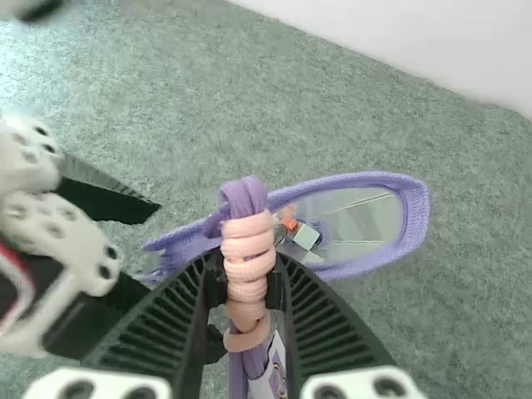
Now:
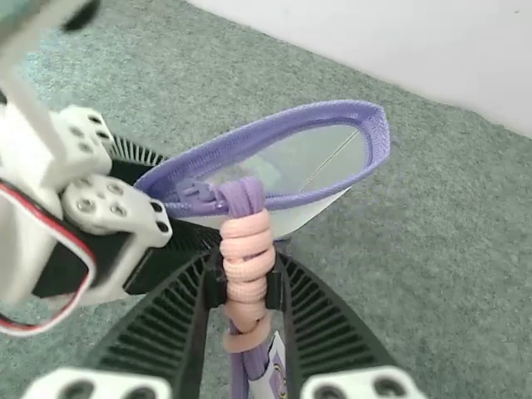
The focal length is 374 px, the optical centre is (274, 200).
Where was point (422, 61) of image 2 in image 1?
[460, 56]
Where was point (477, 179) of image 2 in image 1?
[516, 183]
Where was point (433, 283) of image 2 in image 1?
[466, 294]
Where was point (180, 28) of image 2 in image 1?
[207, 22]
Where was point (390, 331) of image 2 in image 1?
[419, 343]
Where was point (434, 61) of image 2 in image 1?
[473, 57]
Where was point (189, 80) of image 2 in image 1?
[216, 76]
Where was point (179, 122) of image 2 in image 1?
[206, 120]
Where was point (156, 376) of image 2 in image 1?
on the gripper
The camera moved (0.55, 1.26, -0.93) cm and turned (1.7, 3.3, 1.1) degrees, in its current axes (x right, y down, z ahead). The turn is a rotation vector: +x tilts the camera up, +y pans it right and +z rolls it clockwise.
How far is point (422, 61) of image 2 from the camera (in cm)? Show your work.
Match in image 1: (460, 56)
Lens distortion: small
With the camera's turn undone = (460, 56) rotated by (-1.7, -3.3, -1.1) degrees = (429, 69)
Shift in y = 69 - 61 = 8 px, too small to triangulate
Depth: about 46.1 cm
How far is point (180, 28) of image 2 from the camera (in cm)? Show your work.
Match in image 1: (207, 22)
Lens distortion: small
With the camera's turn undone = (207, 22) rotated by (-1.7, -3.3, -1.1) degrees = (182, 35)
Shift in y = 35 - 28 = 7 px, too small to triangulate
Depth: about 49.7 cm
